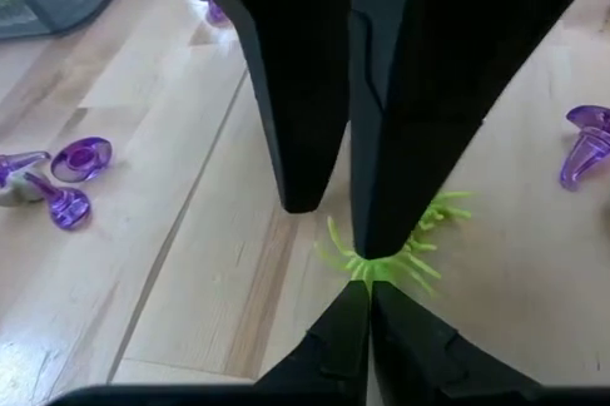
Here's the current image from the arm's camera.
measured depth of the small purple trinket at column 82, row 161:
0.164 m
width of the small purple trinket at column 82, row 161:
0.015 m
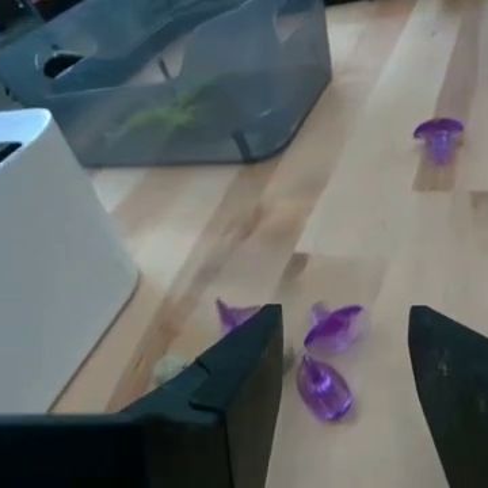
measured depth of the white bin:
0.146 m
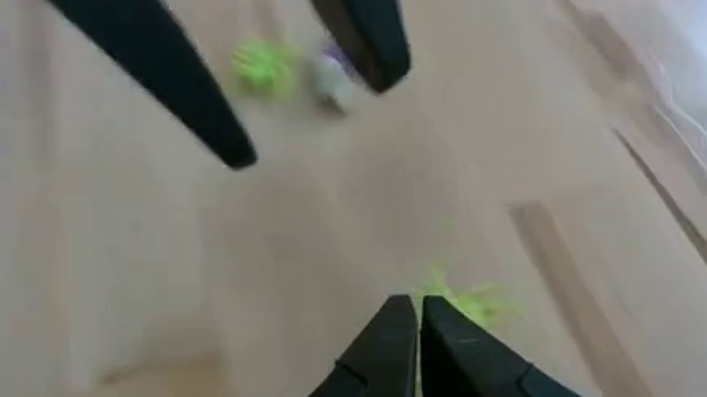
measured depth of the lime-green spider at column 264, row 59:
0.190 m
